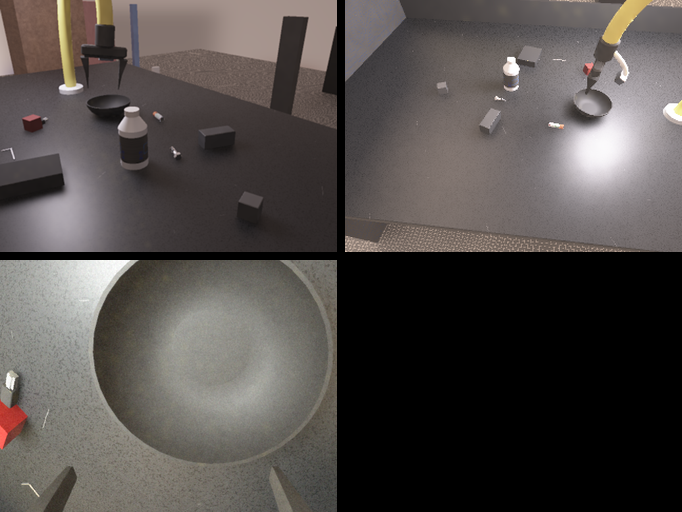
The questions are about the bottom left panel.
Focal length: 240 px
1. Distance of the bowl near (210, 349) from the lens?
About 156 mm.
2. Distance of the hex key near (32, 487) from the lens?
About 280 mm.
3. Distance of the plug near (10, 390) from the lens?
About 200 mm.
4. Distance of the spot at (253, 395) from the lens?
About 157 mm.
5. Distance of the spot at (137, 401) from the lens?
About 161 mm.
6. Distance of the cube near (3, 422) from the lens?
About 197 mm.
